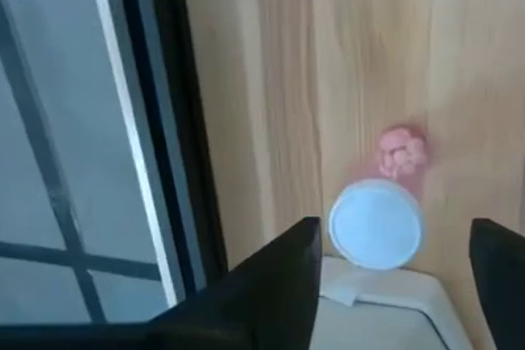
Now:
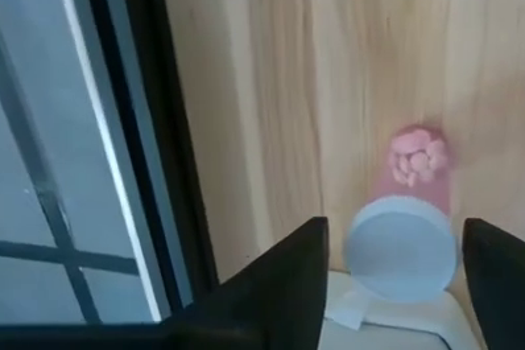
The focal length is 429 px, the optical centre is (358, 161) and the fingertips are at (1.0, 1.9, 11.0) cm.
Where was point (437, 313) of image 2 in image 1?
[421, 293]
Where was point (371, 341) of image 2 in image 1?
[362, 318]
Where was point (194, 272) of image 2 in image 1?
[208, 260]
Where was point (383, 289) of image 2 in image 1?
[370, 268]
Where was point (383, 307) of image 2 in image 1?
[372, 284]
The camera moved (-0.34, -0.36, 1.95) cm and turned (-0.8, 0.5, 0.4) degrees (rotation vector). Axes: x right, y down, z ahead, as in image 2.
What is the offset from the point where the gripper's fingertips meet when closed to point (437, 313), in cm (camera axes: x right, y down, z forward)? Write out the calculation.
Match in image 1: (421, 293)
Lens distortion: small
With the camera's turn undone = (421, 293) rotated by (0.8, -0.5, -0.4) degrees = (418, 286)
Parallax in y = 286 − 313 = -27 px
Pixels from centre = 286 − 161 = 125 px
Depth = (focal length × move down − pixels from centre × move ahead) ÷ parallax = (429 × (-0.36) − 125 × 1.95) ÷ (-27) = (-154.44 − 243.75) ÷ (-27) = -398.19 ÷ (-27) = 14.7 cm
Right of the camera = (x − centre x) × depth ÷ focal length = (437 − 358) × 14.7 ÷ 429 = 2.7 cm
Down from the camera = (y − centre y) × depth ÷ focal length = (313 − 161) × 14.7 ÷ 429 = 5.2 cm
From the fingertips = (right, down, depth) − fingertips = (2.7, 5.2, 14.7) − (1.0, 1.9, 11.0) = (1.7, 3.3, 3.7) cm
Is that point where the fingertips would close? no
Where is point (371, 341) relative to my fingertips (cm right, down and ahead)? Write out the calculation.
Match in image 1: (362, 318)
Lens distortion: small
With the camera's turn undone = (362, 318) rotated by (0.8, -0.5, -0.4) degrees = (359, 311)
Parallax in y = 311 − 341 = -30 px
Pixels from centre = 311 − 161 = 150 px
Depth = (focal length × move down − pixels from centre × move ahead) ÷ parallax = (429 × (-0.36) − 150 × 1.95) ÷ (-30) = (-154.44 − 292.5) ÷ (-30) = -446.94 ÷ (-30) = 14.9 cm
Right of the camera = (x − centre x) × depth ÷ focal length = (371 − 358) × 14.9 ÷ 429 = 0.5 cm
Down from the camera = (y − centre y) × depth ÷ focal length = (341 − 161) × 14.9 ÷ 429 = 6.3 cm
From the fingertips = (right, down, depth) − fingertips = (0.5, 6.3, 14.9) − (1.0, 1.9, 11.0) = (-0.5, 4.4, 3.9) cm
Is that point where the fingertips would close? no
